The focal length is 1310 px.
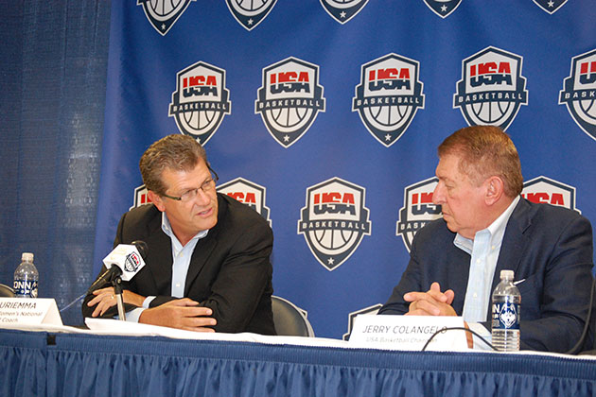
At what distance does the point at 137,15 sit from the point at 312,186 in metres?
1.92

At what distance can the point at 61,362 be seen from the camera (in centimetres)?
399

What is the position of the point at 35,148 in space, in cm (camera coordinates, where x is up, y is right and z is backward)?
(35, -184, -923)

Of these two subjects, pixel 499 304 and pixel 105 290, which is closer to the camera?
pixel 499 304

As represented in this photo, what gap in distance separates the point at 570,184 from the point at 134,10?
3487 mm

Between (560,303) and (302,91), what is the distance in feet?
11.3

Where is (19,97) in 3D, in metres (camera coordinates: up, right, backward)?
(0.73, -2.01, -9.47)

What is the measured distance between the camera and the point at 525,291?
204 inches

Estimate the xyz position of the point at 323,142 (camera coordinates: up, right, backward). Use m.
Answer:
(0.34, 0.15, -7.90)

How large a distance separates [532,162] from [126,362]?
366 centimetres

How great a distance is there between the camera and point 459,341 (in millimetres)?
3572

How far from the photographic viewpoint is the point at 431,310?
4.84 metres

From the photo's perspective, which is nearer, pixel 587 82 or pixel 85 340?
pixel 85 340

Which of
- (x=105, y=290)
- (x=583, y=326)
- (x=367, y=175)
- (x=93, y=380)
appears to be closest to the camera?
(x=93, y=380)

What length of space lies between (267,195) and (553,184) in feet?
6.44

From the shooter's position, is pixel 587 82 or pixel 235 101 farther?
pixel 235 101

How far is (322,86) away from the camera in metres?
7.96

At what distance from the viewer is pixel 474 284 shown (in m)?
5.59

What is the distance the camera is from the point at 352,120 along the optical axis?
25.6 feet

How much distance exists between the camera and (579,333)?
481 centimetres

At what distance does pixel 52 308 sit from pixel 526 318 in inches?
73.2

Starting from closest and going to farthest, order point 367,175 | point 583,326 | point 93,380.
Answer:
point 93,380 < point 583,326 < point 367,175

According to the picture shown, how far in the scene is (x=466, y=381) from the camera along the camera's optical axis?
3244 millimetres
